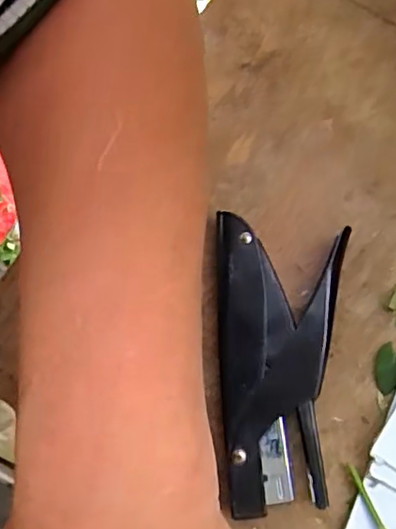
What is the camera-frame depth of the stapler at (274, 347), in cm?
31.3
